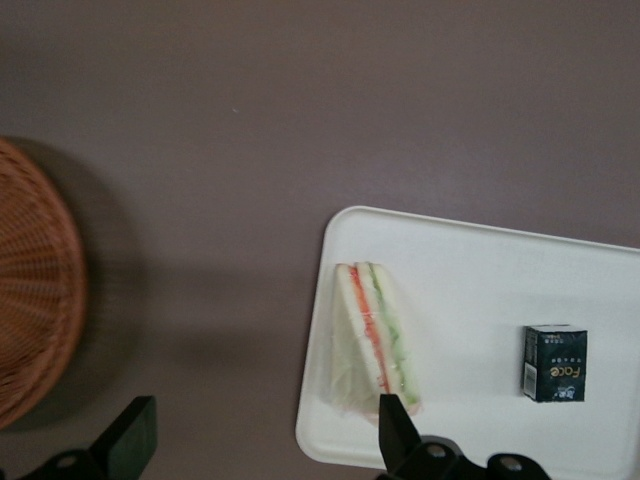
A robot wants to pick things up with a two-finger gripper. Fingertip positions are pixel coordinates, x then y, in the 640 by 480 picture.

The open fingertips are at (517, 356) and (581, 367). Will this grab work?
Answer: Yes

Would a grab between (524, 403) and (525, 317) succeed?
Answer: Yes

